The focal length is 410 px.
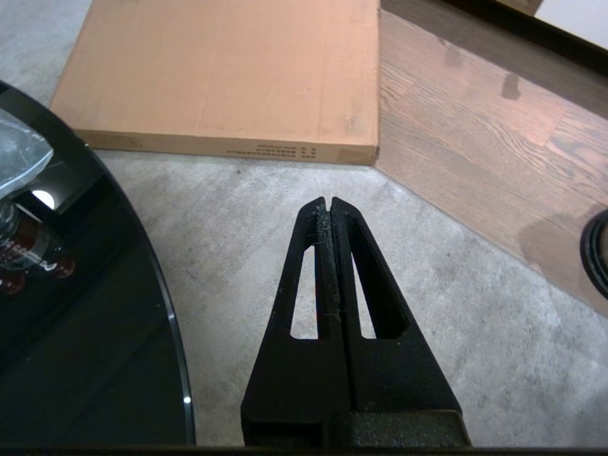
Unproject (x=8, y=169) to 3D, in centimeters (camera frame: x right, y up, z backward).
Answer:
(-27.4, 5.4, -37.6)

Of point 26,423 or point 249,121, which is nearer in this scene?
point 26,423

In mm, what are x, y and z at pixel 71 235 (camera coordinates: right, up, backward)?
(-207, -7, -363)

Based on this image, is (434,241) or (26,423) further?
(434,241)

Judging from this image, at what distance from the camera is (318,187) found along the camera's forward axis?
0.879 m

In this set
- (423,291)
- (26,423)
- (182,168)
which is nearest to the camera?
(26,423)

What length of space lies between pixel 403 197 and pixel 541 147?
0.341 m

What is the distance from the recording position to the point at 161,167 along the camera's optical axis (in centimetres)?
89.5

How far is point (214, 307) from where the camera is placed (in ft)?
2.523

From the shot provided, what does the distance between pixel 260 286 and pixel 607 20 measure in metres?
0.869

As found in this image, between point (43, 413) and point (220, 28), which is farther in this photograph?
point (220, 28)

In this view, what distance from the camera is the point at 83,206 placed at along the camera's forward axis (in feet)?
1.222

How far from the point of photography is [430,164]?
0.906 meters

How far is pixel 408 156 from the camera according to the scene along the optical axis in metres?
0.915

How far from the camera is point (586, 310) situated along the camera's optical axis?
767 mm

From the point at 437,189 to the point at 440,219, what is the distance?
71 millimetres

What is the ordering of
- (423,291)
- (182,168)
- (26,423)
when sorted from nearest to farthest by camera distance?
(26,423) < (423,291) < (182,168)

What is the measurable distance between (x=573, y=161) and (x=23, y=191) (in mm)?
1006

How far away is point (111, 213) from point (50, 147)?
0.095m

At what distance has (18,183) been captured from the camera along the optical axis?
376 mm

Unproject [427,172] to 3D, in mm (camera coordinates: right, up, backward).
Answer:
(265, 118, -898)

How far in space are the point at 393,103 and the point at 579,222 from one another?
0.466m

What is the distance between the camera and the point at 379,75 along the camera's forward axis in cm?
92.5
